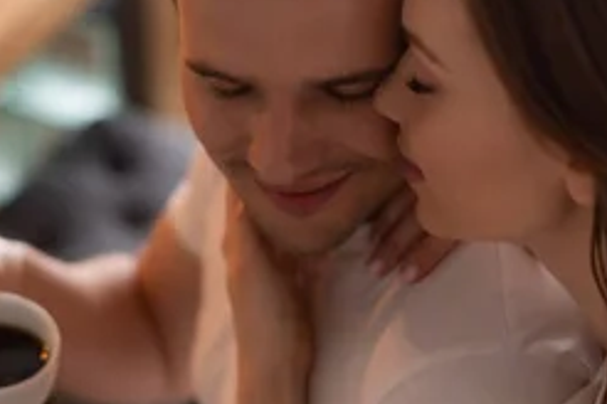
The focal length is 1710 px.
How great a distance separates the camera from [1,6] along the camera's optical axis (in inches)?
75.0

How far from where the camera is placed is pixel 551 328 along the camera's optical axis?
44.0 inches

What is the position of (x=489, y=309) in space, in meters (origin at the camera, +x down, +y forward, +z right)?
(0.07, 1.12, 0.12)

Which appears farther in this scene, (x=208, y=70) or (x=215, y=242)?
(x=215, y=242)

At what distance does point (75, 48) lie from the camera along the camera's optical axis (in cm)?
306

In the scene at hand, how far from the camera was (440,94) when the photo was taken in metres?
0.99

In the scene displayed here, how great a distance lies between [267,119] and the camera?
3.60ft

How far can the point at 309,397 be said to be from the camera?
3.85 ft

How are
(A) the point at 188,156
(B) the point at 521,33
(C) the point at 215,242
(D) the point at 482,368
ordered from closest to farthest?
(B) the point at 521,33, (D) the point at 482,368, (C) the point at 215,242, (A) the point at 188,156

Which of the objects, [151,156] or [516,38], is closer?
[516,38]

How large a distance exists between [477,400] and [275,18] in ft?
0.88

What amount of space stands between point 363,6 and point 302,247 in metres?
0.21

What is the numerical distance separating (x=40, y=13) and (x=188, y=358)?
555 millimetres

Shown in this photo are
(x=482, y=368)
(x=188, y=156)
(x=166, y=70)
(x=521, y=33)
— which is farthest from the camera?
(x=166, y=70)

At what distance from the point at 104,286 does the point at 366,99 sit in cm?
49

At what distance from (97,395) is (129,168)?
2.07ft

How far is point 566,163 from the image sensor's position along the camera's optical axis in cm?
96

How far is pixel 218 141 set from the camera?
3.77 ft

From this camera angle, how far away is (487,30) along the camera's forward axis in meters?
0.94

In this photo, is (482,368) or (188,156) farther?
(188,156)

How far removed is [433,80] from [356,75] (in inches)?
3.7

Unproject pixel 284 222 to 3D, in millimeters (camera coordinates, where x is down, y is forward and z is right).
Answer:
(14, 1174, -13)

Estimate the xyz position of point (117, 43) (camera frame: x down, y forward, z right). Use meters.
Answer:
(-0.25, 2.68, -0.29)
